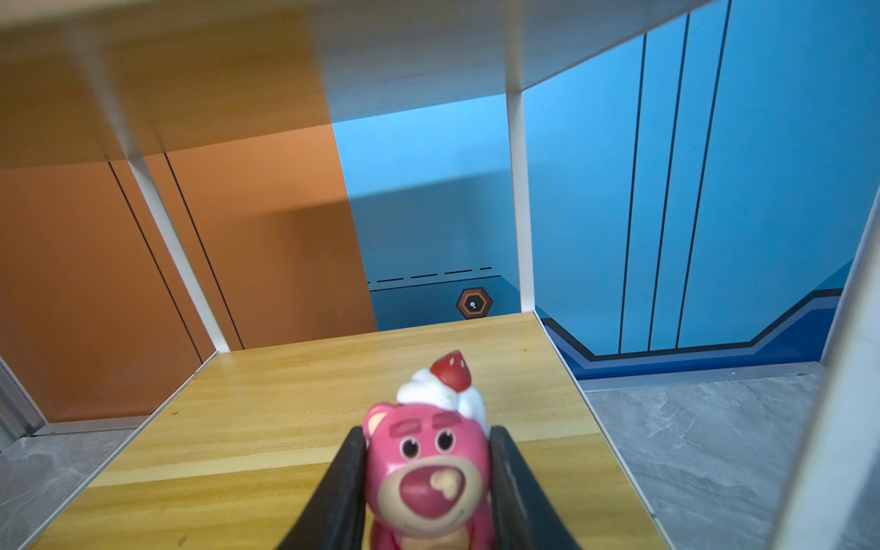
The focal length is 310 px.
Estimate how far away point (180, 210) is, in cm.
38.1
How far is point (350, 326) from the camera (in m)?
0.427
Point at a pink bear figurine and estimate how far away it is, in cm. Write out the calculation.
Location: (429, 466)
Opposite edges: (367, 455), (488, 449)
Apparent size = √((488 − 367)² + (455 − 449)²) = 121 px
Physical size ≈ 3.2 cm
Distance = focal length × physical size ÷ apparent size = 310 × 3.2 ÷ 121 = 8.2 cm
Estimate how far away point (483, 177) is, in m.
0.350
